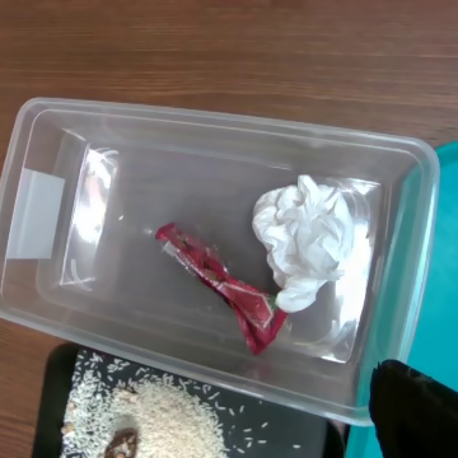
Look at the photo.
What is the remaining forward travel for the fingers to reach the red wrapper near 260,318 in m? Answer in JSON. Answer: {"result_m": 0.214}
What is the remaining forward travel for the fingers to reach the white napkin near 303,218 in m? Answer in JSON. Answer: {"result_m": 0.223}
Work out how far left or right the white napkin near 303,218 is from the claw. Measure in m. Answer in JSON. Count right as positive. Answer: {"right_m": 0.099}
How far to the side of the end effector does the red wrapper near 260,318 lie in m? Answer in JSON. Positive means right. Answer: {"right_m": 0.072}
